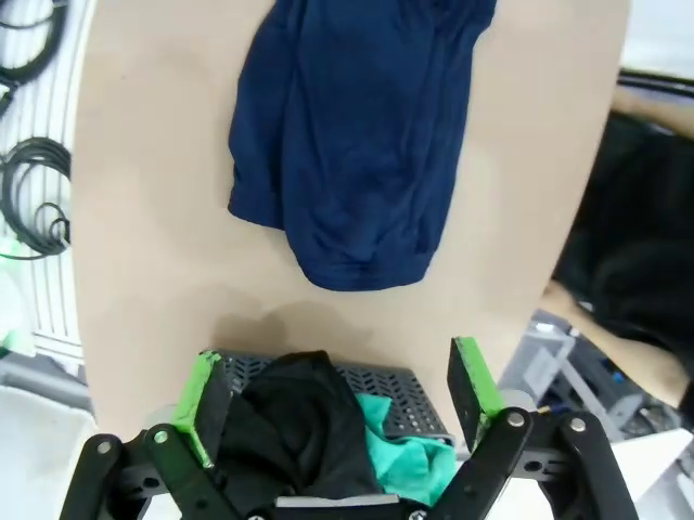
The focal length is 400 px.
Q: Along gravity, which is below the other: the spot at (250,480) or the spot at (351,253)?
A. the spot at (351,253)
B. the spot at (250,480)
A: A
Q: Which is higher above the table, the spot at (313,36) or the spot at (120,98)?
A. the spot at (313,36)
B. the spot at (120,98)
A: A
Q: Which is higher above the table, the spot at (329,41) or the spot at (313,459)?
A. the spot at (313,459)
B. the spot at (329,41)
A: A
